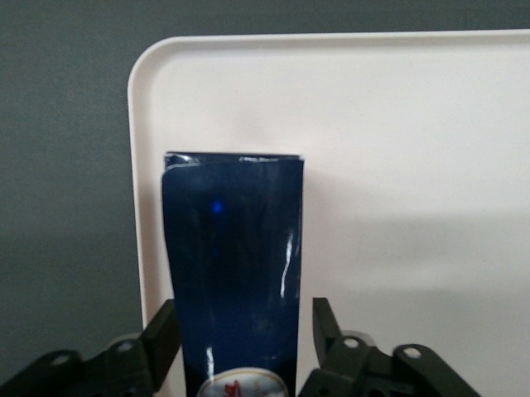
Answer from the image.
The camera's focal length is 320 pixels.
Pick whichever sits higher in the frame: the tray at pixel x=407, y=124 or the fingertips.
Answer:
the tray at pixel x=407, y=124
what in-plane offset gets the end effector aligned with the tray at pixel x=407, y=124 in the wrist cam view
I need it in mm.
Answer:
98 millimetres right / 94 millimetres up
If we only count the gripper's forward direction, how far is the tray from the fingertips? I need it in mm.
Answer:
47 millimetres
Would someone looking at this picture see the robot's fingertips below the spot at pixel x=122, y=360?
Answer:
no
